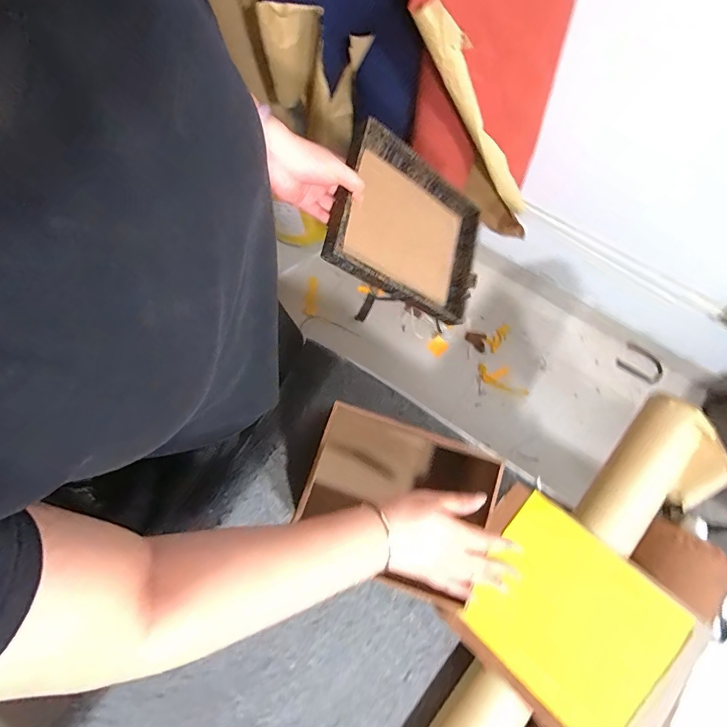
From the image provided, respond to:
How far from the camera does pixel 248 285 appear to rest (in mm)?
351

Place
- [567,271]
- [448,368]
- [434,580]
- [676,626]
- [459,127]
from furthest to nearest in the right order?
[448,368], [567,271], [459,127], [676,626], [434,580]

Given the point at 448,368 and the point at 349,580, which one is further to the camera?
the point at 448,368

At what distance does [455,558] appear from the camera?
49.9 centimetres

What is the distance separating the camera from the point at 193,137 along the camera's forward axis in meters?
0.239

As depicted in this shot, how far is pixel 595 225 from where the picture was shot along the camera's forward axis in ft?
3.845

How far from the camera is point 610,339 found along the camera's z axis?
1.564m

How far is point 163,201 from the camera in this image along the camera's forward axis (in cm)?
22.7

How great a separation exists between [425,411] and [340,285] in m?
0.914

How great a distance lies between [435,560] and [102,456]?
383 mm

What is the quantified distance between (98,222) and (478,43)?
723 mm

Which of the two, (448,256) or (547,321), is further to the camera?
(547,321)

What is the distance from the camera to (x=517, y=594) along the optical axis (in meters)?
0.696

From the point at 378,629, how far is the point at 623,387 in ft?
4.038

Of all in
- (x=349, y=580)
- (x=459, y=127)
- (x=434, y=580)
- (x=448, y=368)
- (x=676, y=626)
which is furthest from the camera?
(x=448, y=368)

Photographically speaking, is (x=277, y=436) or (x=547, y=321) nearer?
(x=277, y=436)

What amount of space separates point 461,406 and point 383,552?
113.5 centimetres

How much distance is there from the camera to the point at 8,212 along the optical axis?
0.550 ft

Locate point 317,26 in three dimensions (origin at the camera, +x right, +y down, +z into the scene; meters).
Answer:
(-0.085, -0.619, 0.751)

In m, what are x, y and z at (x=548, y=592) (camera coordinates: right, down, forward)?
(0.284, 0.351, 0.689)

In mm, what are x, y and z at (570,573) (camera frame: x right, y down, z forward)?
(318, 321, 689)

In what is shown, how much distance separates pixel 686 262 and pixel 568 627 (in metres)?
0.930

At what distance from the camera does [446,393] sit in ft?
5.117
